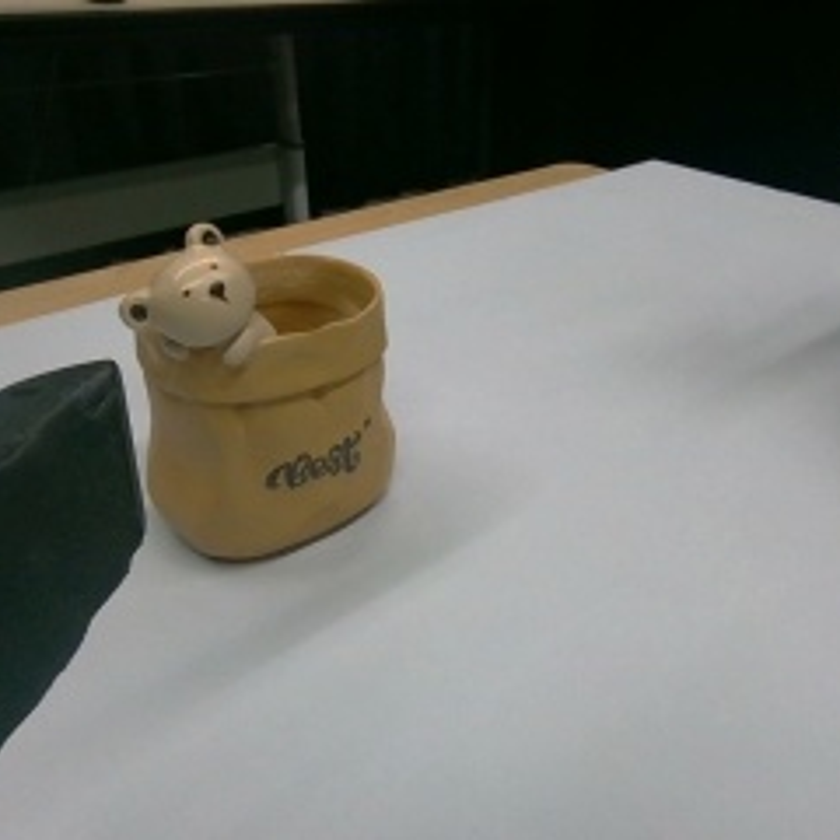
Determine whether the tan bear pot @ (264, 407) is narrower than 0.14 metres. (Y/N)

Y

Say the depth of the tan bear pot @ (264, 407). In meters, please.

0.224

